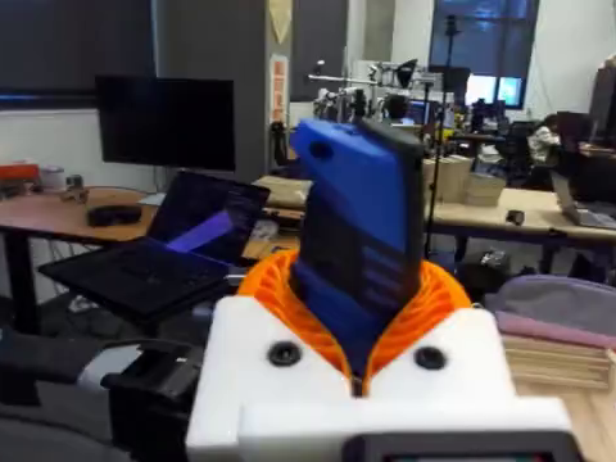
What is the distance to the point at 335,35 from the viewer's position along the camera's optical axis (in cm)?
541.1

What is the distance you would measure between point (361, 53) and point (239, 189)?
18.832ft

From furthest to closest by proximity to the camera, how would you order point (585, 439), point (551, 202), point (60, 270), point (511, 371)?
point (551, 202), point (60, 270), point (511, 371), point (585, 439)

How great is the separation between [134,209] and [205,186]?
24.88 inches

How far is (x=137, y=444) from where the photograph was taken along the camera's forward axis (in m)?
0.368

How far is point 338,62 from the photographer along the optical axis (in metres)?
5.554

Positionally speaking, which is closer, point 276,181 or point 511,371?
point 511,371

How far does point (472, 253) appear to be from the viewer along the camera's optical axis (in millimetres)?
3162

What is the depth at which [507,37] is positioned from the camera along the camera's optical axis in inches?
238.37

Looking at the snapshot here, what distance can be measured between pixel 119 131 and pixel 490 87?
563.6cm

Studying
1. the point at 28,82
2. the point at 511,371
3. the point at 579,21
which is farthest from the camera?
the point at 579,21

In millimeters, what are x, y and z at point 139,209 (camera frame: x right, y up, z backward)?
(-589, 75, -1704)

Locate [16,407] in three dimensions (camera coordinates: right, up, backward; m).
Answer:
(-0.236, -0.143, -0.403)

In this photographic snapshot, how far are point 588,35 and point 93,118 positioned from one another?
619.1cm

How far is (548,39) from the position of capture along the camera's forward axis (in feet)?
19.529

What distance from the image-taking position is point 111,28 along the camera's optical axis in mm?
2560

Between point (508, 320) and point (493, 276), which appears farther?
point (493, 276)

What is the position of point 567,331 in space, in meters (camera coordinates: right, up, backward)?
(0.424, -0.165, -0.735)

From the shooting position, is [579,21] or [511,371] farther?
[579,21]

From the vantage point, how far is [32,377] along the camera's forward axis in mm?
389

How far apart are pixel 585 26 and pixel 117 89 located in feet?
20.502

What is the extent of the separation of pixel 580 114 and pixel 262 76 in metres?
4.405

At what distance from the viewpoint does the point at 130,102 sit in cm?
192.2
